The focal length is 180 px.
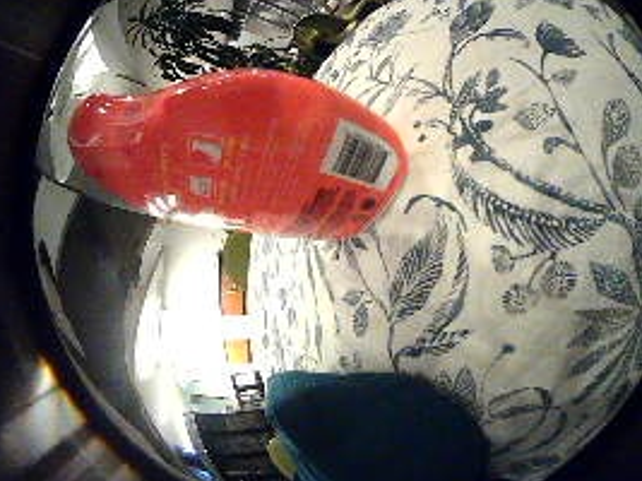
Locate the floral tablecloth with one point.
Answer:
[530,205]

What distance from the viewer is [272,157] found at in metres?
0.071

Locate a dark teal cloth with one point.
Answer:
(373, 446)

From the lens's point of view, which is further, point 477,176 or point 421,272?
point 421,272

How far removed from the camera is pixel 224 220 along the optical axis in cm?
9.6

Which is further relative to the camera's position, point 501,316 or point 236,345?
point 236,345

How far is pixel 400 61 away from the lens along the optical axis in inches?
3.98

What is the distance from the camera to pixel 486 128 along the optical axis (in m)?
0.055

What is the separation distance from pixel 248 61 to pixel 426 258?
63.07 inches

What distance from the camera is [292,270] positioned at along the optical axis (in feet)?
0.885

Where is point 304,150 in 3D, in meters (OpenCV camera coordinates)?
(-0.009, -0.039, 0.073)

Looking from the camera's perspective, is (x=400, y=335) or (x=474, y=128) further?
(x=400, y=335)

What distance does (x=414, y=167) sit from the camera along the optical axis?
98 mm

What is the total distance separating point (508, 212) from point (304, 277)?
216mm

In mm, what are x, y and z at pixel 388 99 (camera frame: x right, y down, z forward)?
(53, -119, 117)

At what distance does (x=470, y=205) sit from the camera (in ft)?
0.228

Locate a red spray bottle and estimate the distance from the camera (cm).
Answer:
(241,152), 6.6 cm

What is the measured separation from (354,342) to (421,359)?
0.210 ft

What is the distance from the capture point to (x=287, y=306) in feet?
0.930

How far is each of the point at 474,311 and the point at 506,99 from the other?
0.114 m
